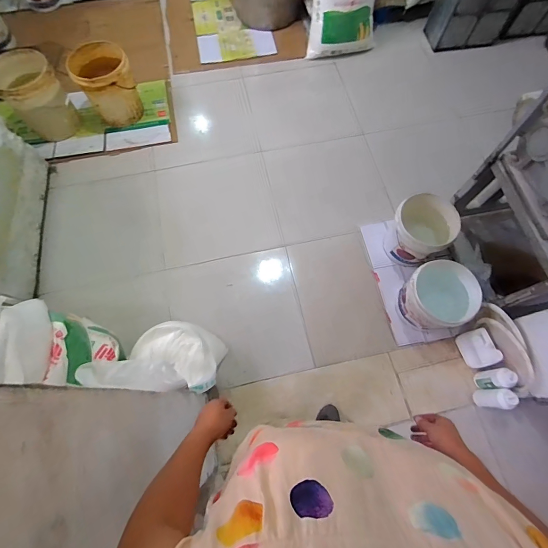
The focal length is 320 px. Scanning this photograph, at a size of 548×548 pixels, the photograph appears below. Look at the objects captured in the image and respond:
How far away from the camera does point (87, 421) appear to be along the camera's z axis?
468mm

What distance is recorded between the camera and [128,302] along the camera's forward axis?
5.104 feet

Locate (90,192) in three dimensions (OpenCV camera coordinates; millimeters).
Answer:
(-946, -421, 1657)

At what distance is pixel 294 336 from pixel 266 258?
391mm

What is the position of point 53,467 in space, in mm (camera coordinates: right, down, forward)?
(-261, 229, 382)

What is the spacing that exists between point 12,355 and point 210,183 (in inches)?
47.13

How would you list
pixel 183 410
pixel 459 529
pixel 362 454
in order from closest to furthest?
1. pixel 459 529
2. pixel 362 454
3. pixel 183 410

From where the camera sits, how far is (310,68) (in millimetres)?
2080

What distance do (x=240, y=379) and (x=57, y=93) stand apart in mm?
1707

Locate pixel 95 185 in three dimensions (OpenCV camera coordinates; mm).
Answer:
(-923, -461, 1669)

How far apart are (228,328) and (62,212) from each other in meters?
1.051

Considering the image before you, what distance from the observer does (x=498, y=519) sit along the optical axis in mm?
264

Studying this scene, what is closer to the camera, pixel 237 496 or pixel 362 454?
pixel 237 496

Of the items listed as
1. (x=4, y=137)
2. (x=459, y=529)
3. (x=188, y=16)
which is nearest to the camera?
(x=459, y=529)

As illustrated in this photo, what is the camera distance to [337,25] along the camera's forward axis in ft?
6.115

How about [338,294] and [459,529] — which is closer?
[459,529]

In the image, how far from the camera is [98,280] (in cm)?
157.2

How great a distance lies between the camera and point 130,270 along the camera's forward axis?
159.1 centimetres

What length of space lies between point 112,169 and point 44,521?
5.582 feet

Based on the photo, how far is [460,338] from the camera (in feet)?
4.800

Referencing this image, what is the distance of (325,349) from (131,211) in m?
1.196

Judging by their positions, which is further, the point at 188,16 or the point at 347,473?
the point at 188,16

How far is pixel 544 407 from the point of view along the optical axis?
126.0 cm
